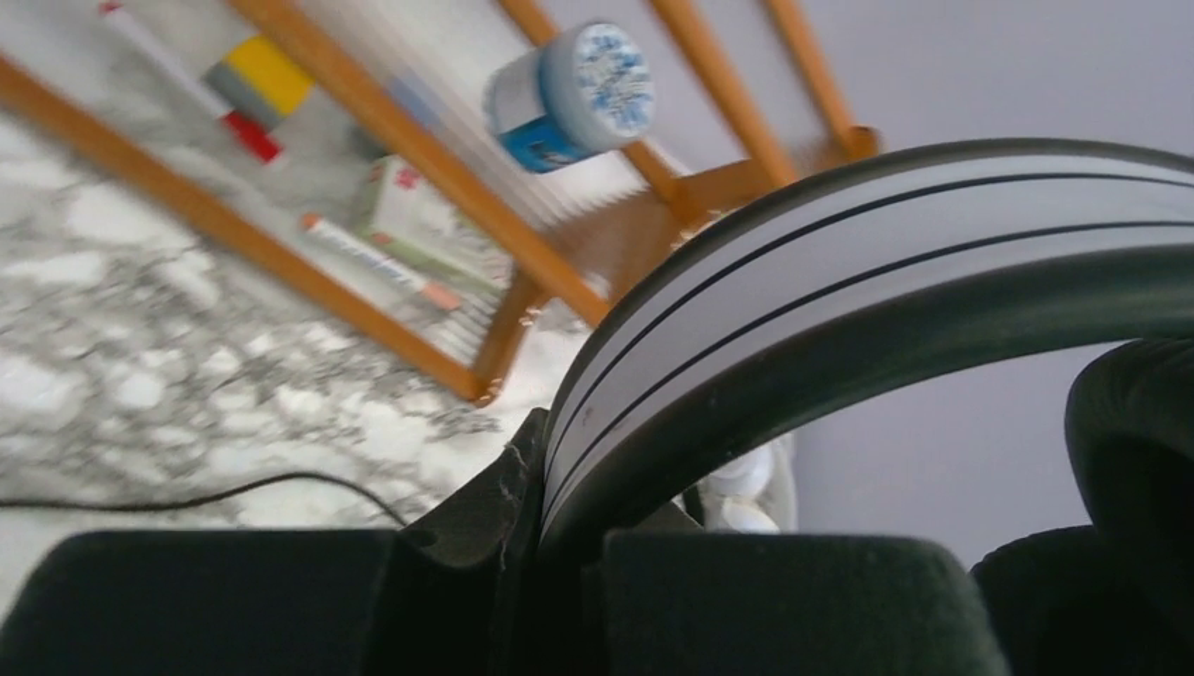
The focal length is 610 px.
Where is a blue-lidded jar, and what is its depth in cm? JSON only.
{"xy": [569, 97], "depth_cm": 31.1}
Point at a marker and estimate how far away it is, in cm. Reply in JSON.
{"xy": [172, 71], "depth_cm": 35.1}
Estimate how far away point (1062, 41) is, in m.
0.51
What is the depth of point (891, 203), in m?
0.07
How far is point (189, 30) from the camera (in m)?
0.38
